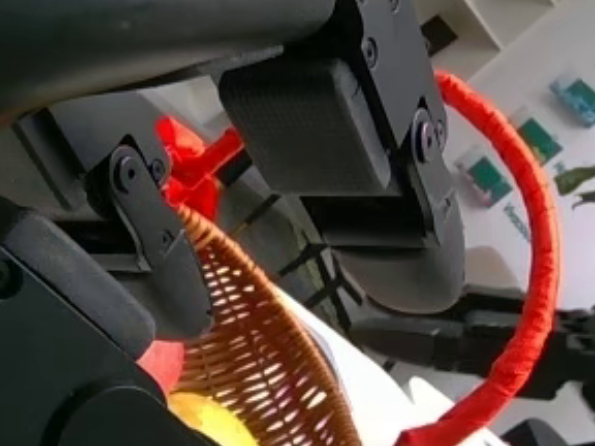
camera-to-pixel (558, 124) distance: 12 feet
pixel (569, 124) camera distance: 12 feet
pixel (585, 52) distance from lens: 12 feet
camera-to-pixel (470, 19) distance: 14 feet
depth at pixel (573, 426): 9 feet
